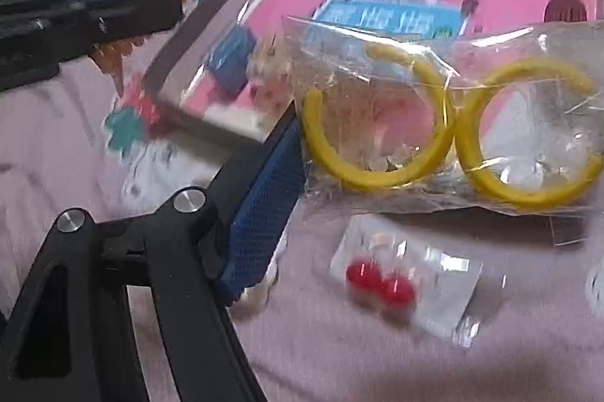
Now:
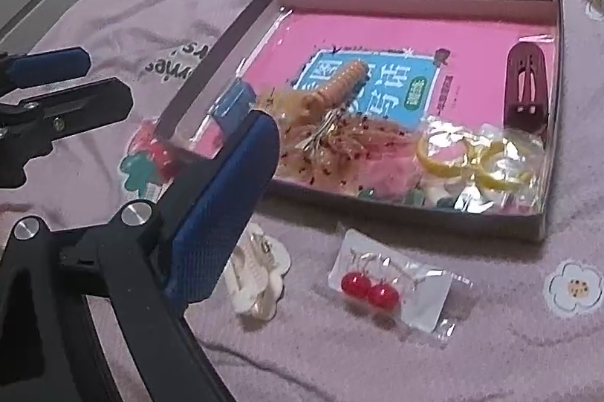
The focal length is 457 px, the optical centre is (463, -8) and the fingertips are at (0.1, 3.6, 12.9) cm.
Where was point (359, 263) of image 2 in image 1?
[368, 249]
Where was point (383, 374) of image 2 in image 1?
[393, 381]
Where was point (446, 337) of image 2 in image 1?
[469, 341]
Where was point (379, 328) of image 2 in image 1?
[388, 327]
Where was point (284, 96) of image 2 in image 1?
[288, 46]
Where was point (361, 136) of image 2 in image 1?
[374, 94]
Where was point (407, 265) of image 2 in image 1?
[426, 255]
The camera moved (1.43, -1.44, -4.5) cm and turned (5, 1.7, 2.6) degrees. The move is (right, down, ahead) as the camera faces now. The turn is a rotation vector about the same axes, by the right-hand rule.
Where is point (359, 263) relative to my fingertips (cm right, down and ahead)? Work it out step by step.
Match in image 1: (368, 249)
Lens distortion: too large to triangulate
Depth ≈ 22.0 cm
Right of the camera ≈ -5.9 cm
Down from the camera ≈ 15.3 cm
Offset = (right, down, depth) - fingertips = (-5.9, 15.3, 22.0) - (0.1, 3.6, 12.9) = (-6.0, 11.7, 9.1) cm
Between the fingers? no
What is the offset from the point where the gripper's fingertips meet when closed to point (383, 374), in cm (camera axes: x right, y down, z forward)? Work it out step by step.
Match in image 1: (393, 381)
Lens distortion: noticeable, but triangulation still works here
Corrected for the turn = (393, 381) rotated by (-5, -1.7, -2.6) degrees = (393, 461)
Parallax in y = 461 - 374 = 87 px
Pixels from centre = 461 - (-8) = 469 px
Depth = (focal length * move down - pixels from centre * move ahead) / parallax = (457 * (-1.44) - 469 * (-4.5)) / 87 = (-658.08 - (-2110.5)) / 87 = 1452.42 / 87 = 16.7 cm
Right of the camera ≈ -4.0 cm
Down from the camera ≈ 19.4 cm
Offset = (right, down, depth) - fingertips = (-4.0, 19.4, 16.7) - (0.1, 3.6, 12.9) = (-4.1, 15.8, 3.8) cm
Between the fingers? no
